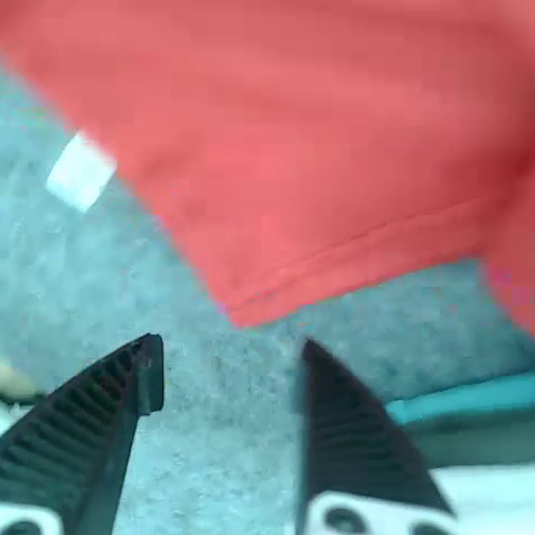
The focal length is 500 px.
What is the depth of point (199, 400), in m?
0.226
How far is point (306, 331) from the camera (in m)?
0.191
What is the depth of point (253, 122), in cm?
15.0
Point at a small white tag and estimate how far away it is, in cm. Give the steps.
Position in the image: (83, 170)
Edge pixels: (58, 158), (103, 187)
Span in pixels = sqrt((103 - 58)^2 + (187 - 158)^2) = 54 px
Real span: about 1.7 cm
Depth = focal length * real span / span in pixels = 500 * 1.7 / 54 = 15.7 cm
